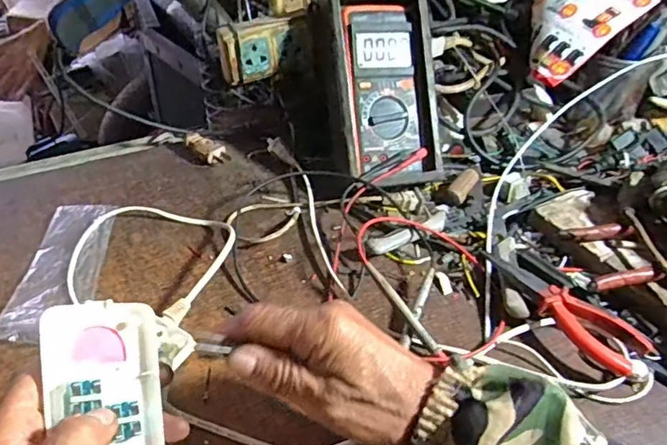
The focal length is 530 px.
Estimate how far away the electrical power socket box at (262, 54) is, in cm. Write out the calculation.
Edges: (218, 56), (309, 38)
True span: about 10.3 cm
Span in the image = sqrt((309 - 218)^2 + (56 - 38)^2) = 93 px
Depth = focal length * true span / span in the image = 530 * 10.3 / 93 = 58.7 cm
